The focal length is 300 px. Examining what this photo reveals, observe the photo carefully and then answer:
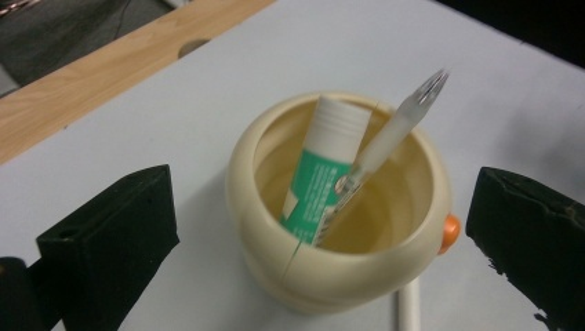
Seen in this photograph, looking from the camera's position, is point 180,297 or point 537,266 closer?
point 537,266

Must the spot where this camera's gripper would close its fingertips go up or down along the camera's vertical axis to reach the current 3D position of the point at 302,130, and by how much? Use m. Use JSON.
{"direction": "up", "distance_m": 0.022}

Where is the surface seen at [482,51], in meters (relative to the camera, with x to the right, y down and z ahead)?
(0.210, -0.127, 0.329)

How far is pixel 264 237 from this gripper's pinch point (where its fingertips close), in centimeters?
3.3

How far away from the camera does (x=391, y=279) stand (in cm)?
11.3

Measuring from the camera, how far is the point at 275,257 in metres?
0.114

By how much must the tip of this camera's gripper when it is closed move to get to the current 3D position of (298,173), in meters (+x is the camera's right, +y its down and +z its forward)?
(-0.007, 0.001, 0.031)

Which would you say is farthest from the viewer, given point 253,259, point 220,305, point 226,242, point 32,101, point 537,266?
point 32,101

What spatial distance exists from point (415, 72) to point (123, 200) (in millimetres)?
308

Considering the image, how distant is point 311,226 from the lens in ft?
0.465

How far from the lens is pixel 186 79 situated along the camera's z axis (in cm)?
28.5

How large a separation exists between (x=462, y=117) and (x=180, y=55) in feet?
0.979

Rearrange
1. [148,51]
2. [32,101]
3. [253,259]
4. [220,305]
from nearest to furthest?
[253,259]
[220,305]
[32,101]
[148,51]

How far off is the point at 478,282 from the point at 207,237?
189 mm

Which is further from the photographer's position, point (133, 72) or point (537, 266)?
point (133, 72)

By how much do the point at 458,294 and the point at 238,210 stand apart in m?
0.168

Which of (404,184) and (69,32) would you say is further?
(69,32)

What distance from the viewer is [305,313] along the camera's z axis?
18.7 centimetres

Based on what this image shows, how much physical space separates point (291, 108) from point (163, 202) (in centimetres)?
8.3

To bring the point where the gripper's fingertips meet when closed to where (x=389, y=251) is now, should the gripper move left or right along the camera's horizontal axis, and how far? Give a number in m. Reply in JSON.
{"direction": "right", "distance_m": 0.026}

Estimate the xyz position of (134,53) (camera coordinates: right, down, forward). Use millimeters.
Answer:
(-175, -125, 329)

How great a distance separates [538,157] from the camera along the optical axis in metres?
0.260

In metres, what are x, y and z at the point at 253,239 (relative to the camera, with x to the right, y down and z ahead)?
(-0.016, 0.029, 0.119)

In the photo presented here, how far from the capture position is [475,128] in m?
0.273

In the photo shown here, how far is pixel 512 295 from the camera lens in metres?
0.201

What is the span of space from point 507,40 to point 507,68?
0.160 ft

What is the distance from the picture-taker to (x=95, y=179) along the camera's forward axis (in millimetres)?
226
